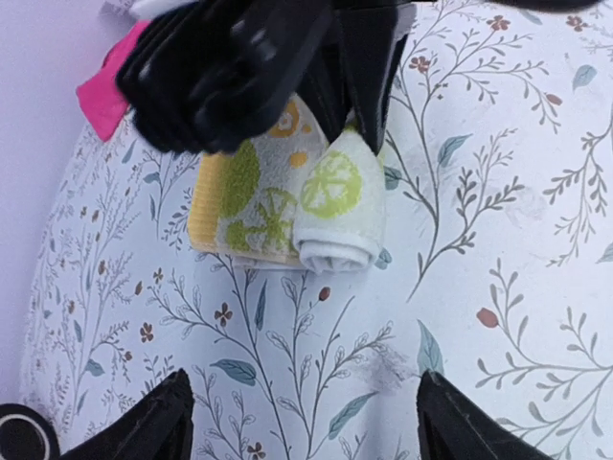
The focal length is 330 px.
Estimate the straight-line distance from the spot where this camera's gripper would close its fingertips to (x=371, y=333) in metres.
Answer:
0.068

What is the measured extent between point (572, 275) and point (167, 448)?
17.6 centimetres

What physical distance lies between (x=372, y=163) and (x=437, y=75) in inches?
3.73

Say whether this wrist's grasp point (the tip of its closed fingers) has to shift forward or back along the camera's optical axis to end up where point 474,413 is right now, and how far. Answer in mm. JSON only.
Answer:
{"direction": "back", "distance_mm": 30}

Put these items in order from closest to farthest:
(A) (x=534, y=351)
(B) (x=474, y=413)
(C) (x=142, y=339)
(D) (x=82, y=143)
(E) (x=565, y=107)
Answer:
(B) (x=474, y=413) → (A) (x=534, y=351) → (E) (x=565, y=107) → (C) (x=142, y=339) → (D) (x=82, y=143)

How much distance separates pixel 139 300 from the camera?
0.237 metres

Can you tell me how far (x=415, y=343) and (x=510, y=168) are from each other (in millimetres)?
103

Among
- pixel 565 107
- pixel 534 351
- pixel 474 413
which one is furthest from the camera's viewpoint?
pixel 565 107

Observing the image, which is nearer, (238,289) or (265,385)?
(265,385)

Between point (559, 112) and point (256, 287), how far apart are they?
0.209m

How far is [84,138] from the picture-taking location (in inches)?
16.68

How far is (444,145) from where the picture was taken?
6.60 inches

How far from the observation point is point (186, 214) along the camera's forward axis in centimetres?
24.2

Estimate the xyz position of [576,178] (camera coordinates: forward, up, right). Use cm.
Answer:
(12.7, 2.4, 14.0)

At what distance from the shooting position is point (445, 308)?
0.141 m

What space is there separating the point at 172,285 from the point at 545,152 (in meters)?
0.255

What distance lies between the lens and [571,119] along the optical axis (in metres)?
0.136

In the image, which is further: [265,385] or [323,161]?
[265,385]

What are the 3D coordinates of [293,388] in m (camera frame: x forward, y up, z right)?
(0.160, -0.087, -0.006)

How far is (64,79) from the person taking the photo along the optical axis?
0.424 meters

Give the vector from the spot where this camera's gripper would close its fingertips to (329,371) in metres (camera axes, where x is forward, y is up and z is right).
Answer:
(0.062, -0.023, 0.012)

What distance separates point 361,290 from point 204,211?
0.345 ft

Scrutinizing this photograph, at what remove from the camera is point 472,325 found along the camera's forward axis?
13.3 centimetres

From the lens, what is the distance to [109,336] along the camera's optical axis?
0.795 ft

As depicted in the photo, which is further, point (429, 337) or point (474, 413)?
point (429, 337)

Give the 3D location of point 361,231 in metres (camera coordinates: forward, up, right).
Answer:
(0.137, -0.003, 0.024)

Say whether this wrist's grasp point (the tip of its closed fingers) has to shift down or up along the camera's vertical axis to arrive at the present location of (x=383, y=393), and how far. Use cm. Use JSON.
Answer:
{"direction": "down", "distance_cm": 2.9}
